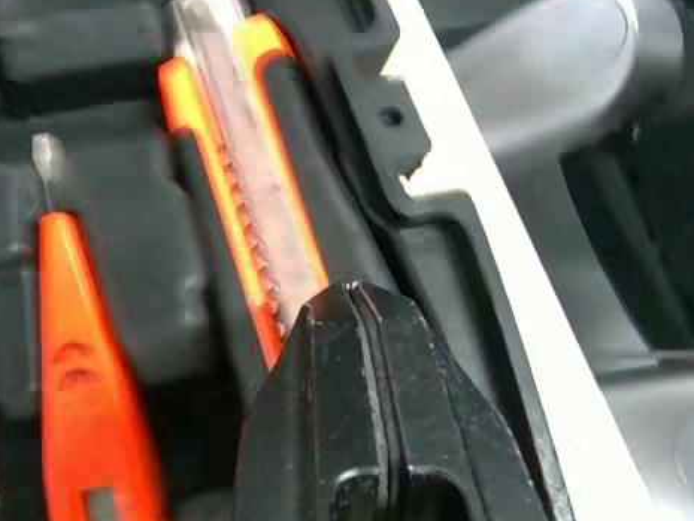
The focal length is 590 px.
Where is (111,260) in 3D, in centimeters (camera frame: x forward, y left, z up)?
(10.7, 4.4, 0.0)

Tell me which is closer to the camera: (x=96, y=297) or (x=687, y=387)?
(x=96, y=297)

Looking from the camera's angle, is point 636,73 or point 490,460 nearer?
point 490,460

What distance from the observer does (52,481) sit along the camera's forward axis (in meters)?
0.09

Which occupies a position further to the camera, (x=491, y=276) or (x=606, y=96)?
(x=606, y=96)

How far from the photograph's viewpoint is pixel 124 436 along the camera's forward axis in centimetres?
9.7

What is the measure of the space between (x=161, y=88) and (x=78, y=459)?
80mm

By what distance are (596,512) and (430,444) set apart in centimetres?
8.8

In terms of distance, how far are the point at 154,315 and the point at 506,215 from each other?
0.297 ft

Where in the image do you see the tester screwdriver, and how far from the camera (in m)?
(88, 436), 0.096 m

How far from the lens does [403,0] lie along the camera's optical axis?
16.9cm

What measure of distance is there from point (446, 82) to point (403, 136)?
49 mm

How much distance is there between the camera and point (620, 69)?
0.32 m

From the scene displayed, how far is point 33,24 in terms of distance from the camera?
0.12m

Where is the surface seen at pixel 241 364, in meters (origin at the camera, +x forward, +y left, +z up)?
(0.108, 0.020, -0.019)

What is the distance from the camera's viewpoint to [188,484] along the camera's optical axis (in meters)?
0.10

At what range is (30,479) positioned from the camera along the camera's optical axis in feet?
0.33

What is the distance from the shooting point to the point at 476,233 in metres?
0.12
